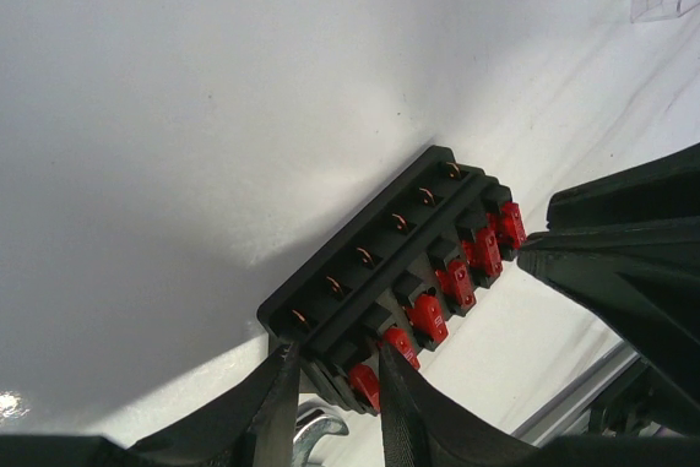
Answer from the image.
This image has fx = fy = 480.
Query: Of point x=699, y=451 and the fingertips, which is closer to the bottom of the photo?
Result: Point x=699, y=451 is nearer the bottom of the photo than the fingertips.
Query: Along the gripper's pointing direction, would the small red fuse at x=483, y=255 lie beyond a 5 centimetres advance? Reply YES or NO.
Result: NO
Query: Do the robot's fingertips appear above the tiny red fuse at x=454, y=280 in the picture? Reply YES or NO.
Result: NO.
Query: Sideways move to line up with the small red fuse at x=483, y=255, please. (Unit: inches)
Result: About 2.2 inches to the right, I think.
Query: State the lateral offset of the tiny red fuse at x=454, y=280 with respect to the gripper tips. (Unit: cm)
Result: Roughly 4.4 centimetres to the right.
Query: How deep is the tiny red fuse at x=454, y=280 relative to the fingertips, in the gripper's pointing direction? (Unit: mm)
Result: 20 millimetres in the pointing direction.
